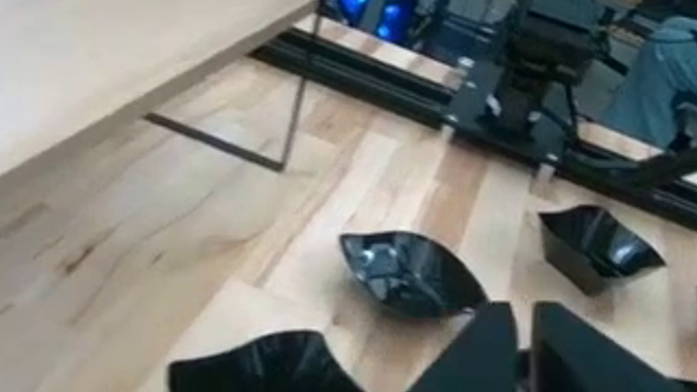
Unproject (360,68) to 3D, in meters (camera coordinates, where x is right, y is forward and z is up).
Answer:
(0.016, 0.785, 0.139)

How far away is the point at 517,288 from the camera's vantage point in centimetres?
53.0

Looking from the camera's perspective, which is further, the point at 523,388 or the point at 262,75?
the point at 262,75

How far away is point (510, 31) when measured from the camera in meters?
0.661

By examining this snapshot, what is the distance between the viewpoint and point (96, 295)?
43.1 cm

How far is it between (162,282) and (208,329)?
48mm

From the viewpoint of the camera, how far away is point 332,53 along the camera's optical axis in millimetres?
794

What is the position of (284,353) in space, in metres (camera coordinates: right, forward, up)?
(-0.032, 0.381, -0.084)

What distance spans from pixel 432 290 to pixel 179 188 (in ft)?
0.654

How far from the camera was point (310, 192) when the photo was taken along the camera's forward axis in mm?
577

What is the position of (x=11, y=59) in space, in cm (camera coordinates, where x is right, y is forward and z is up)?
(-14.2, 33.0, 5.8)

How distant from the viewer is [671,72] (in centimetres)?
213.2

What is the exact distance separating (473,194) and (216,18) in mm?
299

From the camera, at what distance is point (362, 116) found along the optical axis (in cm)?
71.5

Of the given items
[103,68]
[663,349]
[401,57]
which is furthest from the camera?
[401,57]

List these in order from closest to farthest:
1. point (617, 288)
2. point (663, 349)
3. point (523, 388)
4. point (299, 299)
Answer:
point (523, 388) → point (299, 299) → point (663, 349) → point (617, 288)

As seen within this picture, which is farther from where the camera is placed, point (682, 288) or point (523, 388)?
point (682, 288)

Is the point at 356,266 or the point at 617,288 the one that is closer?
the point at 356,266

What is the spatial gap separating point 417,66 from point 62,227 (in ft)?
1.690

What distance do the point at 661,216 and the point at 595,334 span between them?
2.181 ft

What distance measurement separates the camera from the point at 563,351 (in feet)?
0.273

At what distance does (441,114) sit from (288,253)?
29.2 centimetres

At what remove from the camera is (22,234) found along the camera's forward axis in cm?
46.0
